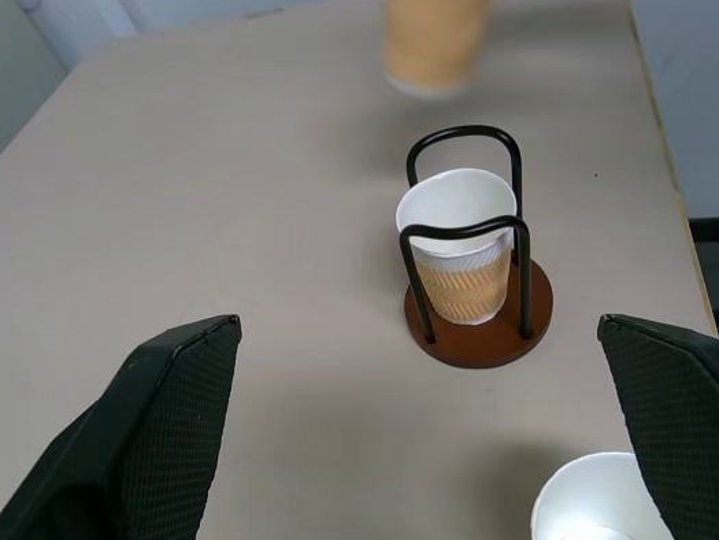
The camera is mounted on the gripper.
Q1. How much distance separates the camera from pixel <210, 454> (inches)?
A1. 3.3 inches

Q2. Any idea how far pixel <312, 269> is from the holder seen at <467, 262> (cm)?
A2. 17.0 centimetres

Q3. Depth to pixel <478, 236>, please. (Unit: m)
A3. 0.288 metres

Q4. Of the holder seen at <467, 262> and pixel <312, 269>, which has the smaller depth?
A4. the holder seen at <467, 262>

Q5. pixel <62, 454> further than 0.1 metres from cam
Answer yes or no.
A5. no

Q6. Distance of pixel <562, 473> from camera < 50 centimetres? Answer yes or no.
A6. yes

